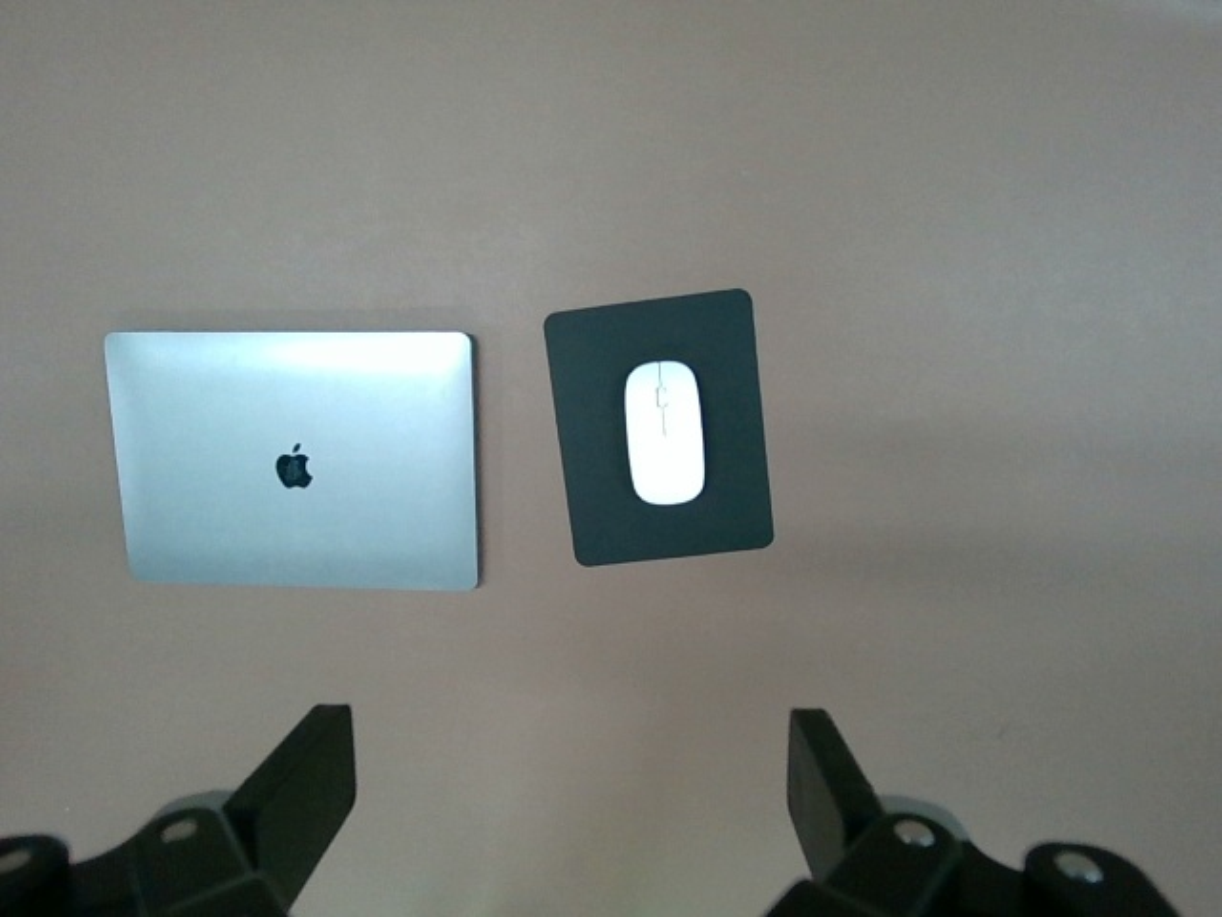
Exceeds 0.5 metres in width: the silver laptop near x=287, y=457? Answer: No.
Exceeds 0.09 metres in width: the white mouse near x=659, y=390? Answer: No.
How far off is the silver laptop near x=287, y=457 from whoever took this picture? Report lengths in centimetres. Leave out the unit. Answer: 60.7
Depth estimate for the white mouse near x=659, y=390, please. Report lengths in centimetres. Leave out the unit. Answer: 57.2
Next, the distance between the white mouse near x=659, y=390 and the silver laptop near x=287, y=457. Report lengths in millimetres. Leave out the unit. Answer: 310
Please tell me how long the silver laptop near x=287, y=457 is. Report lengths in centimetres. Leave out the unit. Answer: 30.5
